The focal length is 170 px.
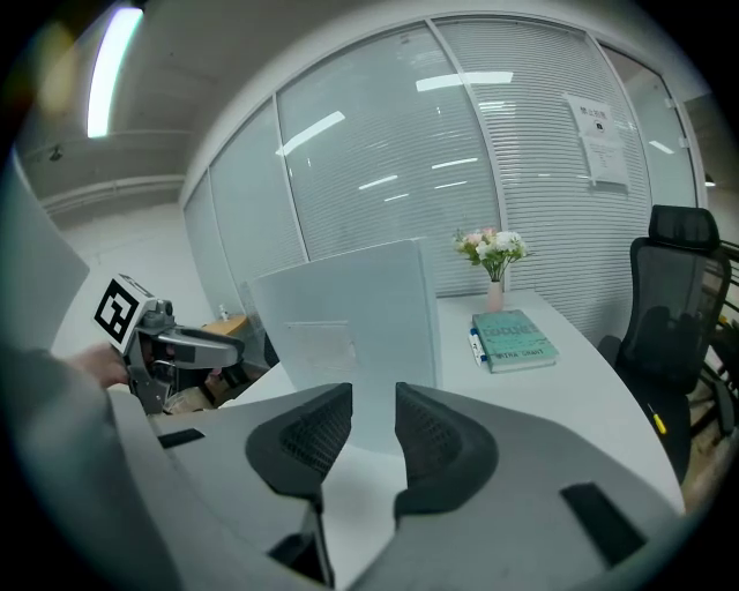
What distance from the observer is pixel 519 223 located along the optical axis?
642 millimetres

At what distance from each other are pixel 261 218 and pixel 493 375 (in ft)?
5.33

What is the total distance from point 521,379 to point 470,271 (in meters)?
0.62

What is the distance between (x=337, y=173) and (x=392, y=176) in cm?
32.1

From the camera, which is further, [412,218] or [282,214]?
[282,214]

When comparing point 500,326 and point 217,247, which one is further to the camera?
point 217,247

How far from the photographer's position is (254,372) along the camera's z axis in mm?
2084

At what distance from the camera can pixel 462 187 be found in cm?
68.8

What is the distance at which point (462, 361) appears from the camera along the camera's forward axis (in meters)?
0.43

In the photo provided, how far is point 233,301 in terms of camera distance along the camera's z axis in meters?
1.74

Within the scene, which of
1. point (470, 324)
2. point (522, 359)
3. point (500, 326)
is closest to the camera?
point (522, 359)

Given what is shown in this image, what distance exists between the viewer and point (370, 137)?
0.73m

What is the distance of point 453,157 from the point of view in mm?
648

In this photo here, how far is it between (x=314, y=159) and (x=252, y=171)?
0.65m

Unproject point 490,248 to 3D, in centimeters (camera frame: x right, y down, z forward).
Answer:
(37.4, -15.4, 47.4)

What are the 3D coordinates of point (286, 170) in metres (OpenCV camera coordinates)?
(-0.556, -0.855, 0.953)

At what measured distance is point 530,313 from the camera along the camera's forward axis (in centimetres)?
52.9

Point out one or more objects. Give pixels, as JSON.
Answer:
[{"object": "box", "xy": [351, 336]}]
